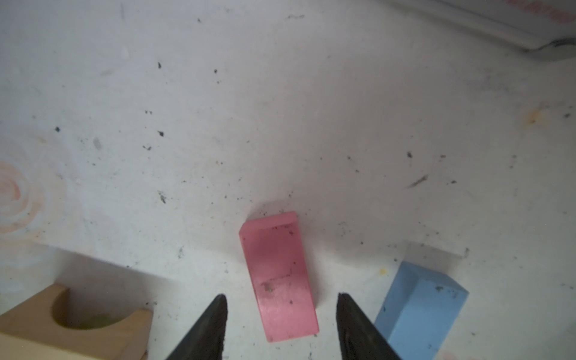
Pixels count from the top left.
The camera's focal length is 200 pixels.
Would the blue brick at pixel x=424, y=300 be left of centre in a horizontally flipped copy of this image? Yes
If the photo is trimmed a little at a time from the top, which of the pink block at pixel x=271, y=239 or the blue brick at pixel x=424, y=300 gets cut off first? The pink block
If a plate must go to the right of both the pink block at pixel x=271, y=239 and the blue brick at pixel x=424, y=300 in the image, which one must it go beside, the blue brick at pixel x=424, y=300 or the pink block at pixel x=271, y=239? The blue brick
